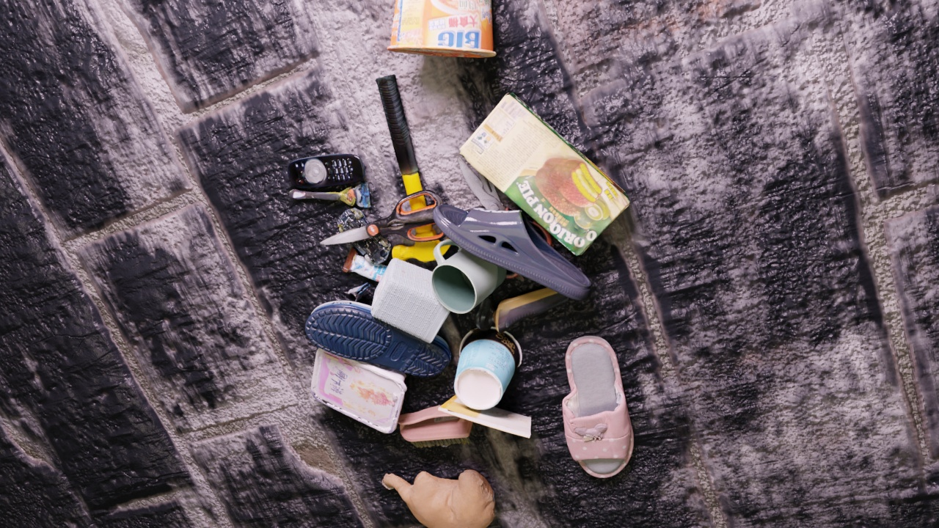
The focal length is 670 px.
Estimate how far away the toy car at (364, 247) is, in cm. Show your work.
Opposite edges: (342, 212), (385, 261)
Real size ≈ 10.9 cm
Size in the image = √((385 − 342)² + (261 − 212)²) = 65 px
Distance from the camera = focal length × real size ÷ size in the image = 670 × 10.9 ÷ 65 = 112.4 cm
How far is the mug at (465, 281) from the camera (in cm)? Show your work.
Opposite edges: (433, 249), (499, 285)
Real size ≈ 11.8 cm
Size in the image = √((499 − 433)² + (285 − 249)²) = 75 px
Distance from the camera = focal length × real size ÷ size in the image = 670 × 11.8 ÷ 75 = 105.4 cm
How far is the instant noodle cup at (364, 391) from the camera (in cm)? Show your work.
Opposite edges: (311, 378), (402, 406)
Real size ≈ 16.9 cm
Size in the image = √((402 − 311)² + (406 − 378)²) = 95 px
Distance from the camera = focal length × real size ÷ size in the image = 670 × 16.9 ÷ 95 = 119.2 cm
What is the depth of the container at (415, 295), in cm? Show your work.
Opposite edges: (378, 282), (448, 315)
Real size ≈ 12.6 cm
Size in the image = √((448 − 378)² + (315 − 282)²) = 77 px
Distance from the camera = focal length × real size ÷ size in the image = 670 × 12.6 ÷ 77 = 109.6 cm
